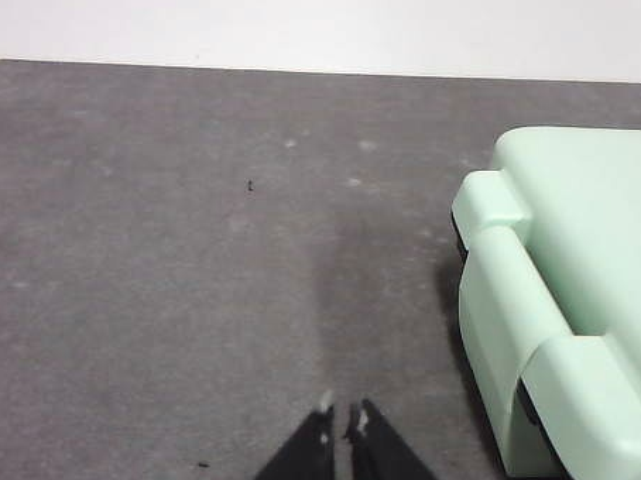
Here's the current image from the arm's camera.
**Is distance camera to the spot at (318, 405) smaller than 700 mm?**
yes

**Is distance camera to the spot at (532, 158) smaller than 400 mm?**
yes

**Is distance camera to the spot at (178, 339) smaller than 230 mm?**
no

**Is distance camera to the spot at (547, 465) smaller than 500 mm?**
yes

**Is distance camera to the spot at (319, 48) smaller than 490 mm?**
no

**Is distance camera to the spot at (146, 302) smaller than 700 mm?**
yes

